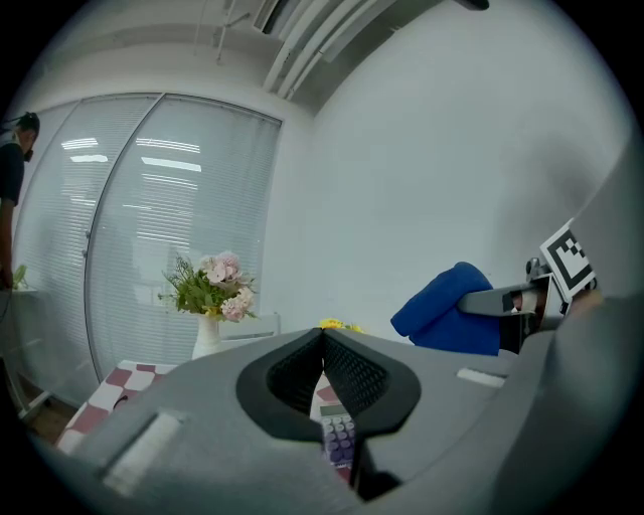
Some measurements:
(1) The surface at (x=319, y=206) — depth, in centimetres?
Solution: 88.5
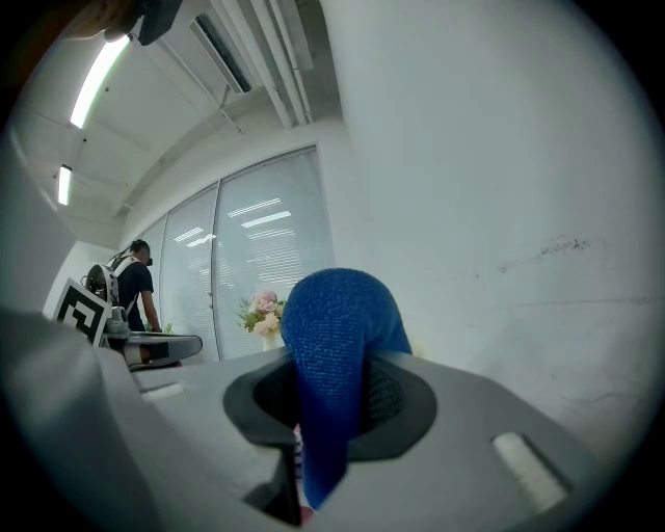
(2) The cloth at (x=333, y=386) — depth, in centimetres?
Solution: 6.8
